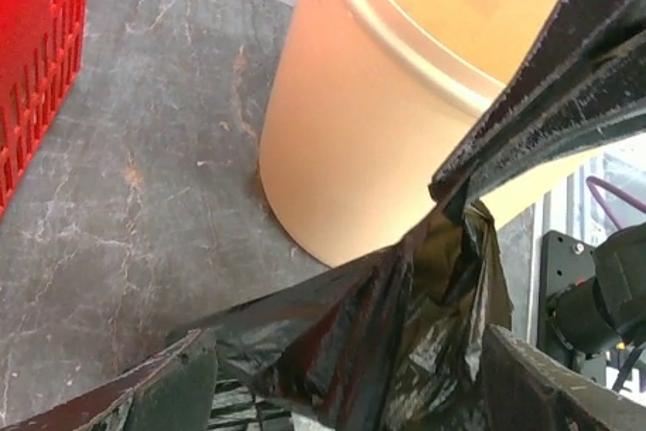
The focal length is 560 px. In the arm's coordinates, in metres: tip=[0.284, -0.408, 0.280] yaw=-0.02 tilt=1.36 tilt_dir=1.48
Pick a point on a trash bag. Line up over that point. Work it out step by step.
Trash bag: pixel (366, 348)
Where the gripper would land: (304, 392)
Gap right in the picture: about 0.014 m
Gap up in the picture: about 0.009 m
Picture right, in the arm's axes = (cos(yaw), sin(yaw)) = (cos(-0.02), sin(-0.02)) = (1.000, -0.020)
Picture up, in the arm's axes = (-sin(yaw), cos(yaw)) = (0.020, 1.000)
Move = gap right * picture right + gap up * picture up = 0.014 * (1.000, -0.020) + 0.009 * (0.020, 1.000) = (0.014, 0.009) m
Target = tip + move = (0.284, -0.408) + (0.014, 0.009) = (0.298, -0.399) m
Distance to move = sqrt(0.014^2 + 0.009^2) = 0.017 m
Lined up to begin with (within 0.02 m)? 0.017 < 0.02, so yes
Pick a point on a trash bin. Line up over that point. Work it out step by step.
Trash bin: pixel (413, 26)
Where the gripper would land: (304, 392)
Gap right in the picture: about 0.036 m
Gap up in the picture: about 0.161 m
Picture right, in the arm's axes = (cos(yaw), sin(yaw)) = (cos(-0.02), sin(-0.02)) = (1.000, -0.020)
Picture up, in the arm's axes = (-sin(yaw), cos(yaw)) = (0.020, 1.000)
Move = gap right * picture right + gap up * picture up = 0.036 * (1.000, -0.020) + 0.161 * (0.020, 1.000) = (0.039, 0.160) m
Target = tip + move = (0.284, -0.408) + (0.039, 0.160) = (0.323, -0.248) m
Distance to move = sqrt(0.039^2 + 0.160^2) = 0.165 m
Lined up to begin with (within 0.02 m)? 0.165 >= 0.02, so no
